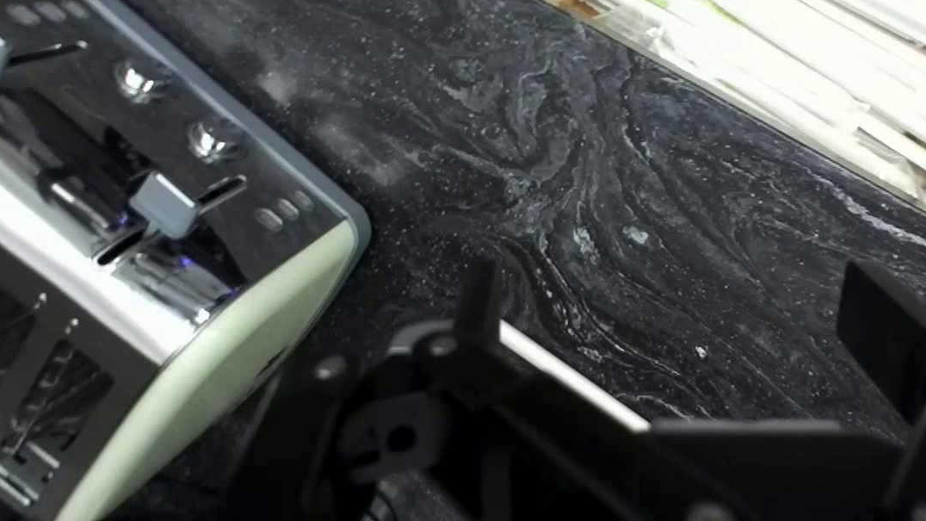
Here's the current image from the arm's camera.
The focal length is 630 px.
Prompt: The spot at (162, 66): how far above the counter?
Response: 0.022 meters

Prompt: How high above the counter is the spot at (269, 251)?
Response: 0.074 meters

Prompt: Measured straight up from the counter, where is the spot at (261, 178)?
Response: 0.038 meters

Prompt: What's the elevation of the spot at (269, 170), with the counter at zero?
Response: 0.029 meters

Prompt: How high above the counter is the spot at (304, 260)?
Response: 0.064 meters

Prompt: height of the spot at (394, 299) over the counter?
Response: 0.000 meters

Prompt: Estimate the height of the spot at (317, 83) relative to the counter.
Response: 0.000 meters

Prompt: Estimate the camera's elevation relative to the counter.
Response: 0.395 meters

